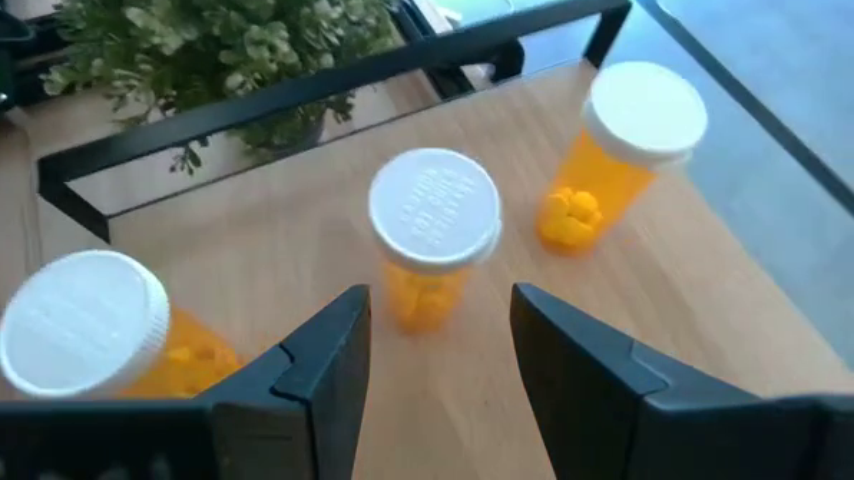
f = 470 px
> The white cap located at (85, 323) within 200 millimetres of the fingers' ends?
yes
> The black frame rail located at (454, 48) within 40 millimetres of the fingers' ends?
no
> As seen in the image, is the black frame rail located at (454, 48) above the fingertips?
yes
